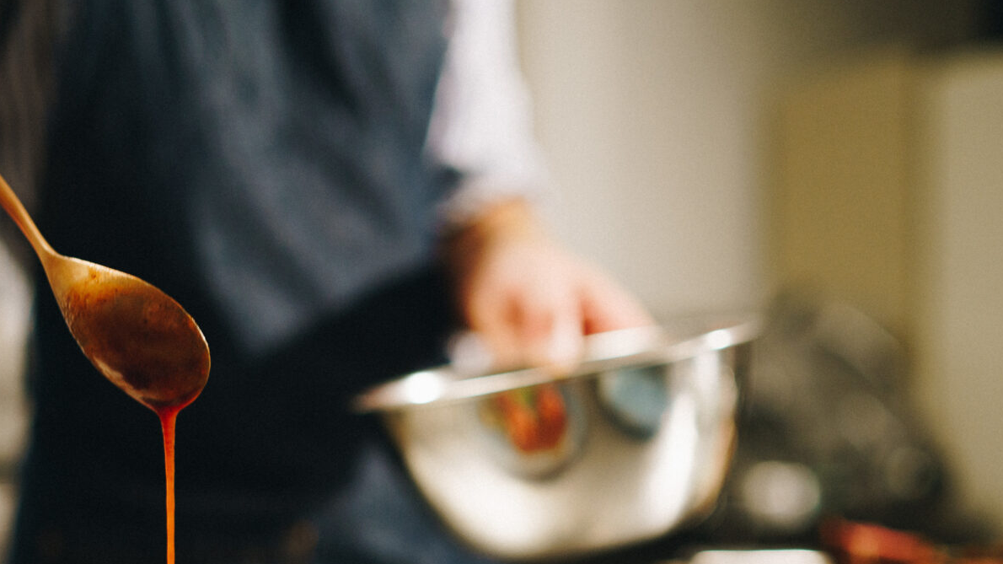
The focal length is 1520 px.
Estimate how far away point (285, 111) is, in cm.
108.8
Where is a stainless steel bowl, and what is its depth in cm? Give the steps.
Pixel: (573, 438)
Edge pixels: (411, 472), (735, 408)
Span in the image = √((735 - 411)² + (472 - 408)²) = 330 px
Physical span ≈ 18.5 cm
Distance from the camera = focal length · physical span / span in the image = 1520 · 18.5 / 330 = 85.2 cm
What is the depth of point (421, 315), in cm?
113.8
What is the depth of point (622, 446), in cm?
83.6
